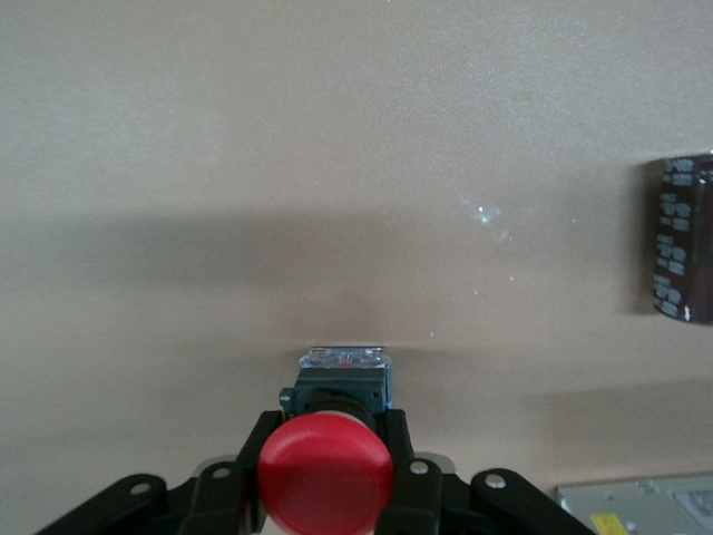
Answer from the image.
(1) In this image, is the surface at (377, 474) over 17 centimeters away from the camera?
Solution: No.
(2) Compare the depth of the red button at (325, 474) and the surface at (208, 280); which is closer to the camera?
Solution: The red button at (325, 474).
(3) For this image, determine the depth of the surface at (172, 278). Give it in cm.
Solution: Approx. 18.2 centimeters.
